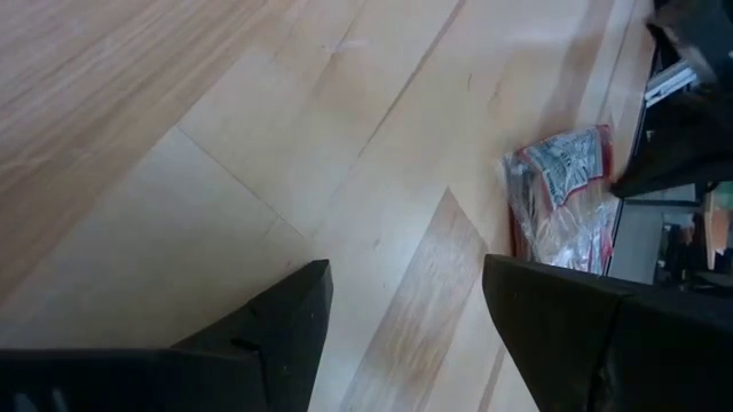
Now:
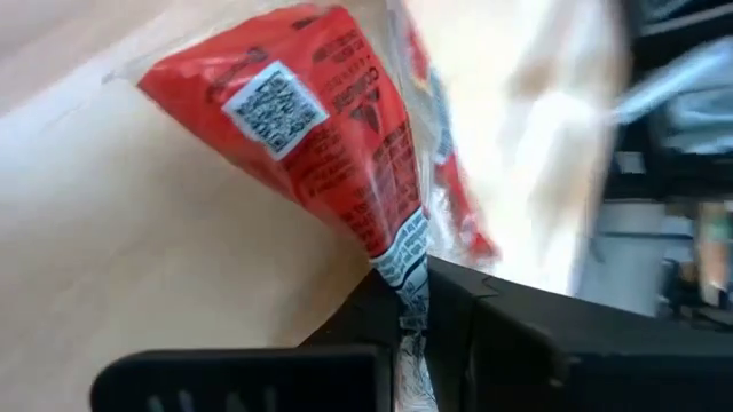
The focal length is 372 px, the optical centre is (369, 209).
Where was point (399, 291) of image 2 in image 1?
on the gripper
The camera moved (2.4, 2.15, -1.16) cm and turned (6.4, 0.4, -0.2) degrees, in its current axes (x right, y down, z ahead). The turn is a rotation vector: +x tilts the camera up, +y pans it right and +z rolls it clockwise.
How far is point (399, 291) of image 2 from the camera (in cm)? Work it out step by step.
Match in image 1: it moves with the camera, so can't triangulate
Depth by eye ≈ 8.1 cm
